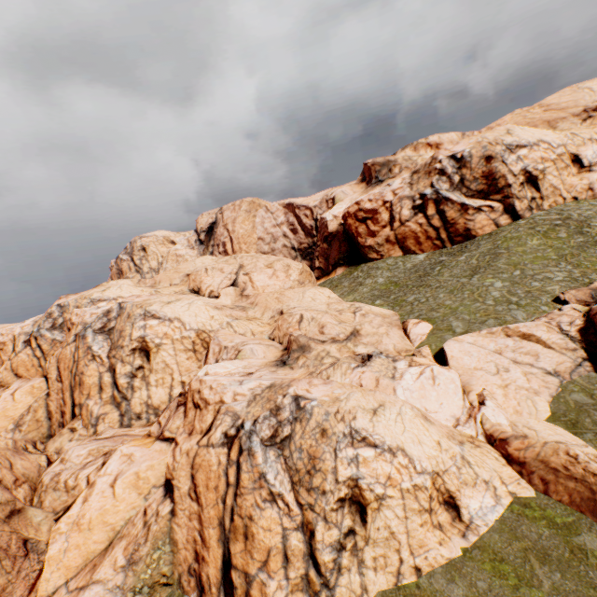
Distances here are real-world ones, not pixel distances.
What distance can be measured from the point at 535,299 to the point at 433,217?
2273cm

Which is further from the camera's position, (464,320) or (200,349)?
(200,349)

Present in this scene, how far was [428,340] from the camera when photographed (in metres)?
26.3

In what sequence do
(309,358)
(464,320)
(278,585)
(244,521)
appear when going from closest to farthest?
(278,585)
(244,521)
(309,358)
(464,320)

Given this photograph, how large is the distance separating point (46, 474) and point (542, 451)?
30.9 m

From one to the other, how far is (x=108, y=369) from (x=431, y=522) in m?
30.7

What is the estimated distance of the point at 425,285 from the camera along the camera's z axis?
120 feet

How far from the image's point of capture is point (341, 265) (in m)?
58.8

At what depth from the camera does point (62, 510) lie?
1878 cm

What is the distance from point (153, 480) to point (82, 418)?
54.3ft

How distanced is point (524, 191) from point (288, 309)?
36.9 m

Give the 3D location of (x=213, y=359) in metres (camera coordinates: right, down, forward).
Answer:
(-8.65, 6.19, 30.27)

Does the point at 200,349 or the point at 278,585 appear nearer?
the point at 278,585

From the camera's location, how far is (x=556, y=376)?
64.3 feet

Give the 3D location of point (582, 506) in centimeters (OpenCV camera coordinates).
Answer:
(1172, 856, 1231)

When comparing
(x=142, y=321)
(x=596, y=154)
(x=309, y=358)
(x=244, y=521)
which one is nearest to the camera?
(x=244, y=521)

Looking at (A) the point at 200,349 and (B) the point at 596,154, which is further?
(B) the point at 596,154

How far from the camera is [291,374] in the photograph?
22.9 m

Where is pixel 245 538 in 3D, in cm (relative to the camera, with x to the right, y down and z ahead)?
(-231, 1054, 1310)

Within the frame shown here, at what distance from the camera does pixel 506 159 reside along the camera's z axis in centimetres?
4184

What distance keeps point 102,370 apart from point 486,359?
115 ft

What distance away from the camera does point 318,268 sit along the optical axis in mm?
64750

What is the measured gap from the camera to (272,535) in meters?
12.6
